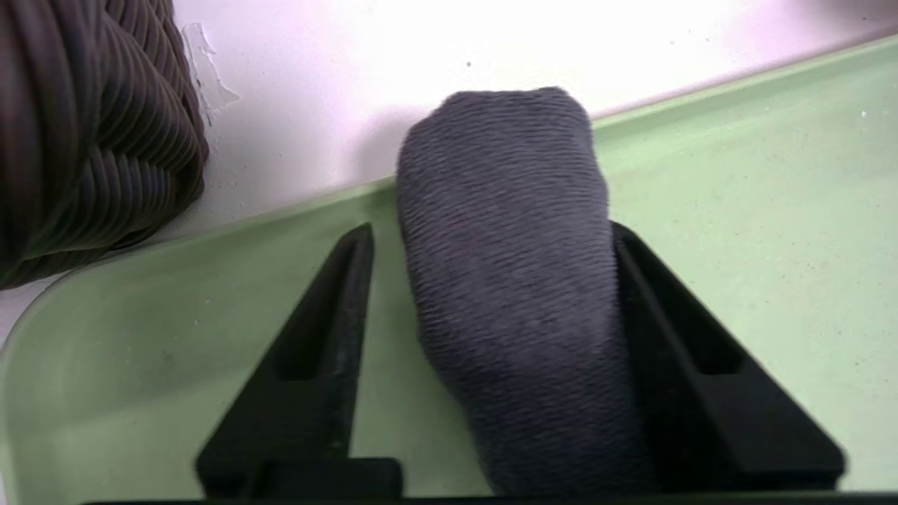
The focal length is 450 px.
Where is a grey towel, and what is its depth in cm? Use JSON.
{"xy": [503, 191], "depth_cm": 10.1}
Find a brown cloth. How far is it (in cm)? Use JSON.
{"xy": [104, 149], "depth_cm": 8.7}
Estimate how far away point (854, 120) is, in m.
0.145
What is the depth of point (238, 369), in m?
0.131
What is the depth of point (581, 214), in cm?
10.1
